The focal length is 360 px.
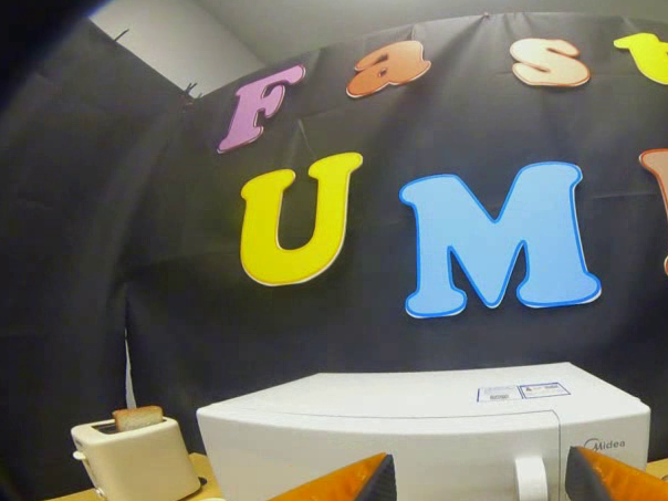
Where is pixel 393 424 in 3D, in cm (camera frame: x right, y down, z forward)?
(3.5, 14.2, 23.2)

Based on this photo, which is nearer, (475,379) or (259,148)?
(475,379)

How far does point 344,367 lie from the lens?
24.78 inches

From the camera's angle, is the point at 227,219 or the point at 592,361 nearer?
the point at 592,361

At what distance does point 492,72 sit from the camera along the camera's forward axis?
0.701 metres

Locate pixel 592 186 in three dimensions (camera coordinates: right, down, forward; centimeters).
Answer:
(43.2, -15.2, 51.2)

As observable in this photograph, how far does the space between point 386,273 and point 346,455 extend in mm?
443

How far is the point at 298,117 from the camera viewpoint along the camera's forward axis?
2.984ft

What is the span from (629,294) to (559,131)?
0.393m

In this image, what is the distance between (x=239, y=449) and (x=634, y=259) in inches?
24.82

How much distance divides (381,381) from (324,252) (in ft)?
1.122

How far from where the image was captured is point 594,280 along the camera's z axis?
46.4 centimetres

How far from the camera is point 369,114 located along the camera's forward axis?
31.65 inches

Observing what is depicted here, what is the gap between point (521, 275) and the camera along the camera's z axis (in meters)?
0.529

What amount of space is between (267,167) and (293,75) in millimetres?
403

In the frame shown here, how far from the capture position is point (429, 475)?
0.202m

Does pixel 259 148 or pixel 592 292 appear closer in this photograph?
pixel 592 292

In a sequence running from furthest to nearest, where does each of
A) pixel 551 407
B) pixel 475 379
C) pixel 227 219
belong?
pixel 227 219 → pixel 475 379 → pixel 551 407

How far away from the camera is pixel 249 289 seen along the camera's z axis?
2.547ft

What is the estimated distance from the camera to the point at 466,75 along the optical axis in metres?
0.727

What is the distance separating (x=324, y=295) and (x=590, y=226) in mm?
502

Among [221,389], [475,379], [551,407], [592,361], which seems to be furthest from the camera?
[221,389]

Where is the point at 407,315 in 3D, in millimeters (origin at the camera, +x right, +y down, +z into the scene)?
(125, 128, 603)
